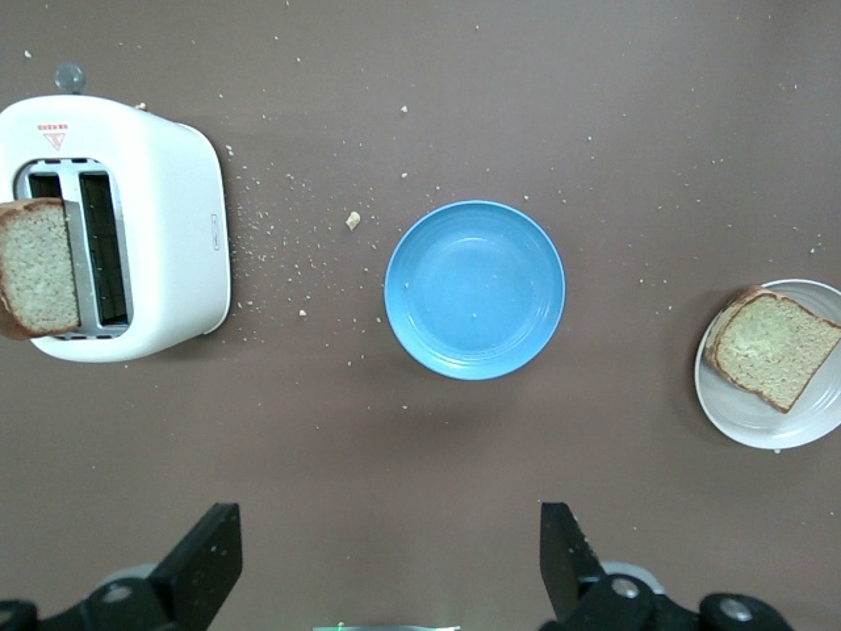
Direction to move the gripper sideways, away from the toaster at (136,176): right.
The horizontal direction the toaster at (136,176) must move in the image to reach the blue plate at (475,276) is right.
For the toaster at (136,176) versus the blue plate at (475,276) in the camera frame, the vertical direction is up.
